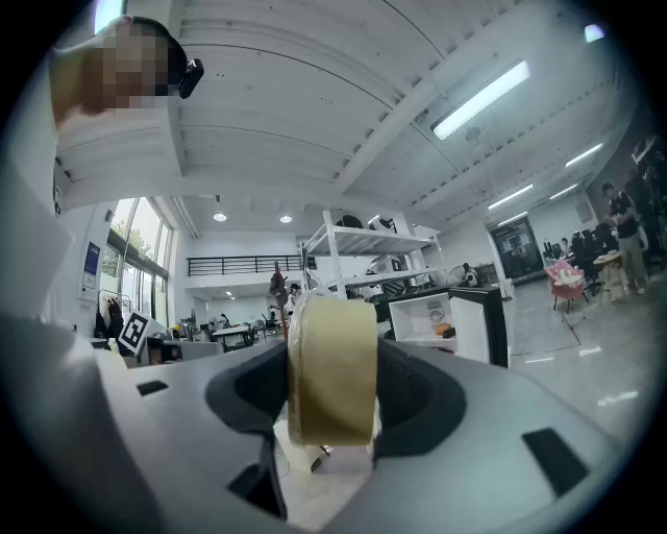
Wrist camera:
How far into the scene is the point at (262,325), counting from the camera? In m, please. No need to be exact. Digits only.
5.5
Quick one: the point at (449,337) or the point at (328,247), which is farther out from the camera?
point at (328,247)
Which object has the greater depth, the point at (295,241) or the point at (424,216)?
point at (295,241)
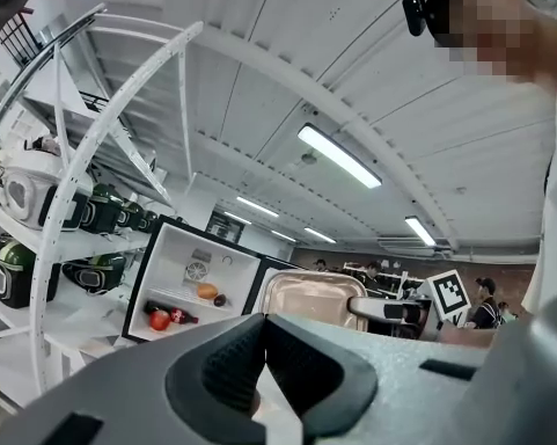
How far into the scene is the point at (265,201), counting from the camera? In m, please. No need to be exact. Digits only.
4.6
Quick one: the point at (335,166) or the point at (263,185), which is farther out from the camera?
point at (263,185)
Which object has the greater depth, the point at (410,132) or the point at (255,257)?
point at (410,132)
